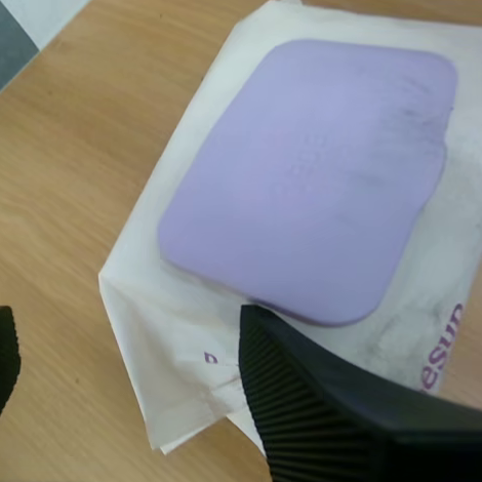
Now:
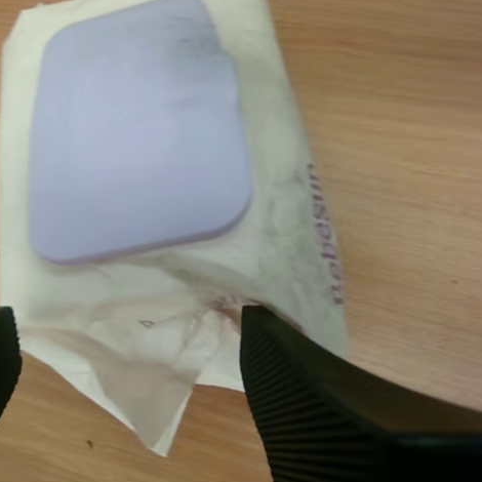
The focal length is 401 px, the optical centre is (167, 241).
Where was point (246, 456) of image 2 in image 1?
hidden
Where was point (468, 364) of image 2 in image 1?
out of view
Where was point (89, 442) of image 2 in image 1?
hidden
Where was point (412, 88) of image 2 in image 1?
out of view
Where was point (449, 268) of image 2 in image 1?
out of view
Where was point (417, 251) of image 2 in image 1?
out of view
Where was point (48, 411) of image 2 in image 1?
hidden
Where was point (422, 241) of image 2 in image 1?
out of view
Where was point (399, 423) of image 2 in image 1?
on the gripper
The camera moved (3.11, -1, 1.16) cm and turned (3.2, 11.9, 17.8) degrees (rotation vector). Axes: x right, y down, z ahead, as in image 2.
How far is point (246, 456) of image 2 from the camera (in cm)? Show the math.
Same point in image 1: hidden, so can't triangulate
Depth by eye ≈ 16.0 cm
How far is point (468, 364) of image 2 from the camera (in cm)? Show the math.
Same point in image 1: out of view, so can't triangulate
Depth by eye ≈ 16.3 cm
